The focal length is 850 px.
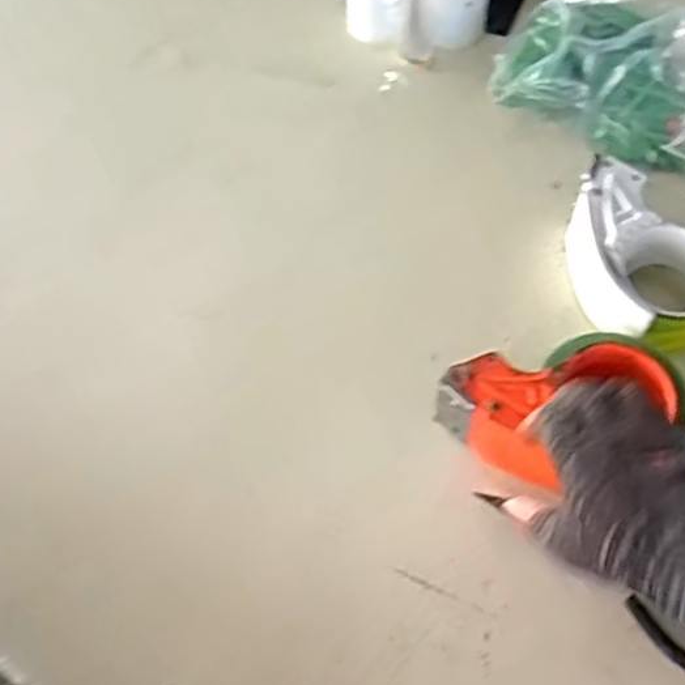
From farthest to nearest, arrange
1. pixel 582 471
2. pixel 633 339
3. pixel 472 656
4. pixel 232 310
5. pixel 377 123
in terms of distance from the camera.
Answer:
pixel 377 123, pixel 232 310, pixel 633 339, pixel 472 656, pixel 582 471

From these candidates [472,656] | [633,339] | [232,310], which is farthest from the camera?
[232,310]

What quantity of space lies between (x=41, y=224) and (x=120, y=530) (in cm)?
24.0

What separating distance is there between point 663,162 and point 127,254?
1.458 feet

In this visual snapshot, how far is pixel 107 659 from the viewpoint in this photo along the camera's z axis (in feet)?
1.751

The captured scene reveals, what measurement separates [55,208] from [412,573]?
0.378 m

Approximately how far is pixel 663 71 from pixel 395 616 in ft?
1.578

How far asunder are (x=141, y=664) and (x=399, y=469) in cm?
20.2

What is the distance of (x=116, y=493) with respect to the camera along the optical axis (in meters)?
0.595

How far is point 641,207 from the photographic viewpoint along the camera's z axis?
2.023 ft

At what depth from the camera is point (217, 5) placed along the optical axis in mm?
823

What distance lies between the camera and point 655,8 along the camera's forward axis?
72.5 cm

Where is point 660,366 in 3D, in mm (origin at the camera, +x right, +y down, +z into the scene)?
(217, 17, 559)

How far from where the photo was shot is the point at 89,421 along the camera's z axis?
61.6 cm

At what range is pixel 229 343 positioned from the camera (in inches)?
25.14

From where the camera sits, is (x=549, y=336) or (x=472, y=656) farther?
(x=549, y=336)

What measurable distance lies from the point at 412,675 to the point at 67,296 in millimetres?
365

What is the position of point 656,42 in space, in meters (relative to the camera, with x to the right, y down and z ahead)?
(0.258, -0.246, 0.671)

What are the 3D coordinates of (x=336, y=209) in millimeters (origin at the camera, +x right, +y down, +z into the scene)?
(-4, -107, 684)

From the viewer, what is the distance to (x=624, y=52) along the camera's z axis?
66.9 centimetres

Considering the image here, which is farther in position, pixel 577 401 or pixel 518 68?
pixel 518 68

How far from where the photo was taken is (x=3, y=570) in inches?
21.97
